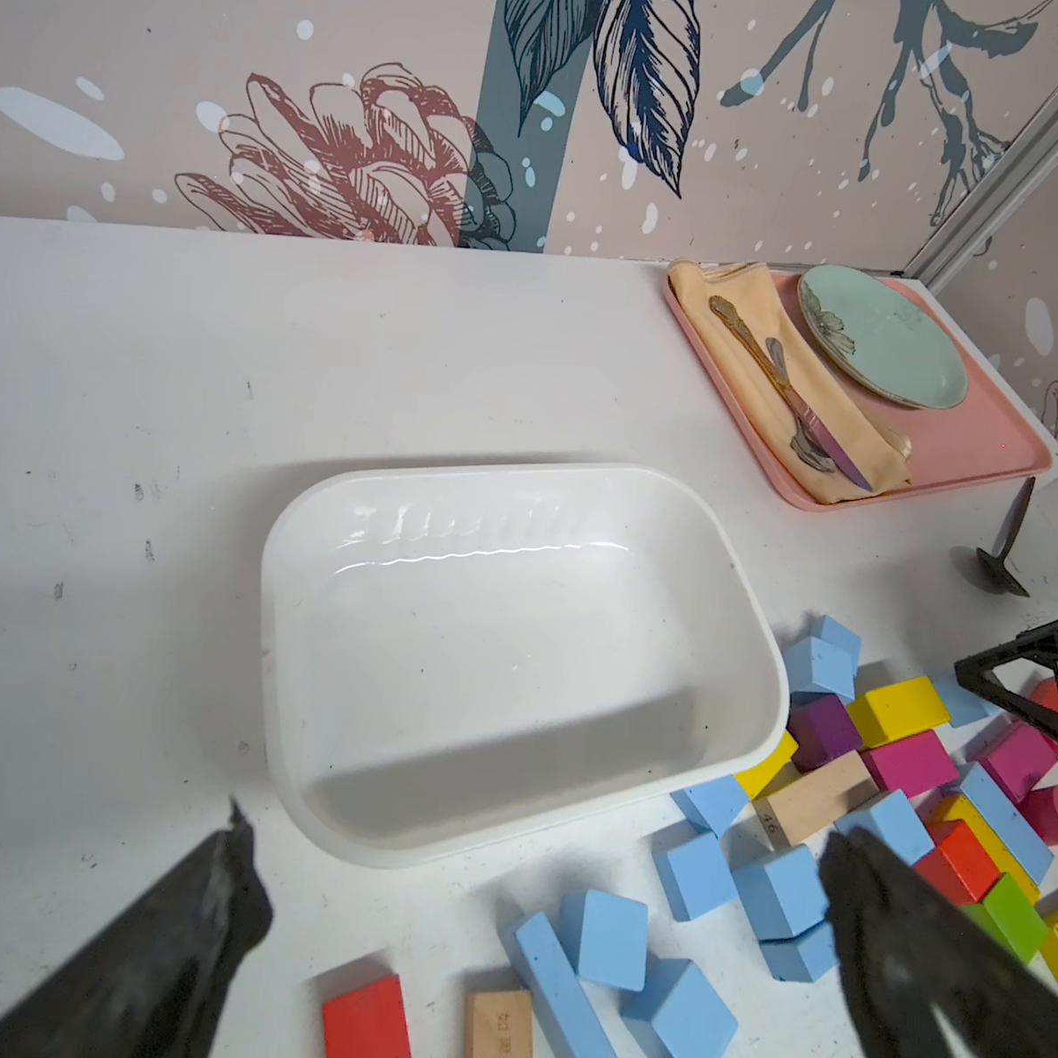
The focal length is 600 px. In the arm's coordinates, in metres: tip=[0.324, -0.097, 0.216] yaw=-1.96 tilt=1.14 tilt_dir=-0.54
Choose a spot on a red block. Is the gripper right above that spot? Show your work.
Red block: at (354, 1023)
Where the gripper would land: (393, 942)
Offset right in the image ≈ -0.013 m
Offset up in the image ≈ -0.025 m
Image right, in the arm's axes = (cos(yaw), sin(yaw)) = (cos(-1.96), sin(-1.96)) = (-0.379, -0.925)
Image up, in the arm's axes = (-sin(yaw), cos(yaw)) = (0.925, -0.379)
Move = offset right · image right + offset up · image up = -0.013 · (-0.379, -0.925) + (-0.025) · (0.925, -0.379) = (-0.018, 0.021) m
Target = tip + move = (0.324, -0.097) + (-0.018, 0.021) = (0.306, -0.076) m
Length of the move = √((-0.018)² + 0.021²) = 0.028 m
Lined up (within 0.02 m)? 0.028 ≥ 0.02, so no
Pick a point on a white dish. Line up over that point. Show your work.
White dish: at (525, 659)
Where the gripper would land: (393, 942)
Offset right in the image ≈ 0.055 m
Offset up in the image ≈ 0.124 m
Image right, in the arm's axes = (cos(yaw), sin(yaw)) = (cos(-1.96), sin(-1.96)) = (-0.379, -0.925)
Image up, in the arm's axes = (-sin(yaw), cos(yaw)) = (0.925, -0.379)
Move = offset right · image right + offset up · image up = 0.055 · (-0.379, -0.925) + 0.124 · (0.925, -0.379) = (0.094, -0.098) m
Target = tip + move = (0.324, -0.097) + (0.094, -0.098) = (0.418, -0.195) m
Length of the move = √(0.094² + (-0.098)²) = 0.136 m
Lined up already (within 0.02 m)? 0.136 ≥ 0.02, so no
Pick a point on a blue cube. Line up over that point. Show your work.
Blue cube: at (601, 920)
Where the gripper would land: (393, 942)
Offset right in the image ≈ 0.083 m
Offset up in the image ≈ 0.006 m
Image right, in the arm's axes = (cos(yaw), sin(yaw)) = (cos(-1.96), sin(-1.96)) = (-0.379, -0.925)
Image up, in the arm's axes = (-sin(yaw), cos(yaw)) = (0.925, -0.379)
Move = offset right · image right + offset up · image up = 0.083 · (-0.379, -0.925) + 0.006 · (0.925, -0.379) = (-0.026, -0.079) m
Target = tip + move = (0.324, -0.097) + (-0.026, -0.079) = (0.298, -0.176) m
Length of the move = √((-0.026)² + (-0.079)²) = 0.083 m
Lined up already (within 0.02 m)? 0.083 ≥ 0.02, so no
